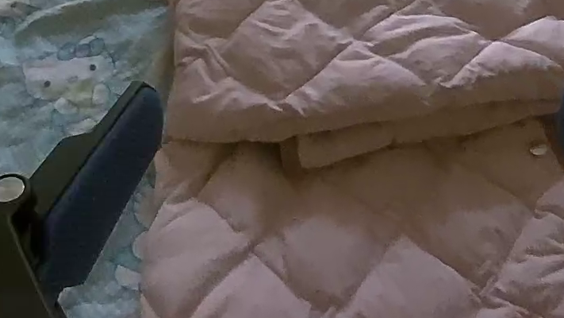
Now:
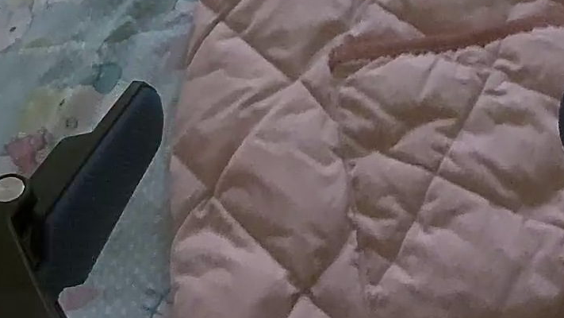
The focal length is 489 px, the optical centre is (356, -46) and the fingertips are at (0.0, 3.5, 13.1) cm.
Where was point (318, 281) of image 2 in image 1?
out of view
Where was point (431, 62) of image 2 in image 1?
out of view
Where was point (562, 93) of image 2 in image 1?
out of view
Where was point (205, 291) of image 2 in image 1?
out of view
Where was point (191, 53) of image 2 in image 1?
out of view
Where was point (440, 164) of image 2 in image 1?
out of view
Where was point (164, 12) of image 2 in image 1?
[104, 281]
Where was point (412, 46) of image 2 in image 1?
out of view
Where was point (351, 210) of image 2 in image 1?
out of view
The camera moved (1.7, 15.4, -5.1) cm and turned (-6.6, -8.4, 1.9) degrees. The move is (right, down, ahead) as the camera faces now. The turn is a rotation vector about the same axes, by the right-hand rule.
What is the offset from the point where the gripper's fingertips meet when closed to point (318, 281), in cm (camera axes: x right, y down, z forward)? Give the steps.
Same point in image 1: out of view, so can't triangulate
Depth by eye ≈ 16.8 cm
Right of the camera ≈ -1.6 cm
Down from the camera ≈ 13.4 cm
From the fingertips = (right, down, depth) - fingertips = (-1.6, 13.4, 16.8) - (0.0, 3.5, 13.1) = (-1.6, 9.9, 3.7) cm
Between the fingers? no
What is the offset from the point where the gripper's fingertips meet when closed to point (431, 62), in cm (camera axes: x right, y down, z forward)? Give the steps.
Same point in image 1: out of view, so can't triangulate
Depth by eye ≈ 25.1 cm
Right of the camera ≈ 3.9 cm
Down from the camera ≈ 5.7 cm
From the fingertips = (right, down, depth) - fingertips = (3.9, 5.7, 25.1) - (0.0, 3.5, 13.1) = (3.9, 2.2, 12.0) cm
Between the fingers? no
